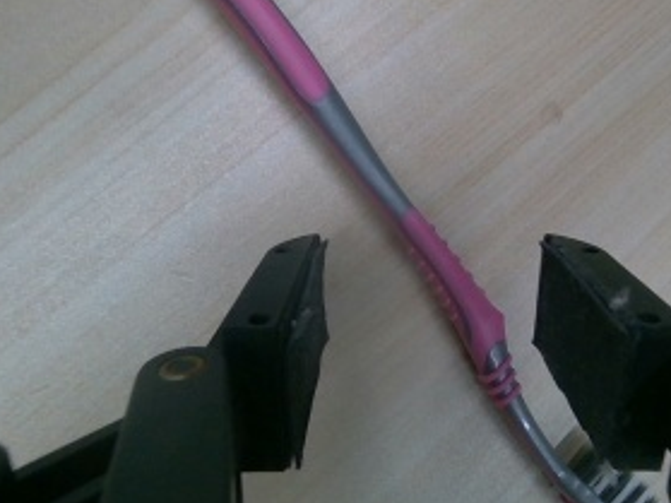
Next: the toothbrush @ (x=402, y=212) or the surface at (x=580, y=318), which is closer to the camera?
surface at (x=580, y=318)
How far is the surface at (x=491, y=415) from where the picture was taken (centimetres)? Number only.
13.1
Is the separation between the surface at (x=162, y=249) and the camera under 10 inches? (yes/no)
yes
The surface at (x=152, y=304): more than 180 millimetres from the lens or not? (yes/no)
no
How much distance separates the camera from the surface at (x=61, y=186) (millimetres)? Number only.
119
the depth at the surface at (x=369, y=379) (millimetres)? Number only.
127
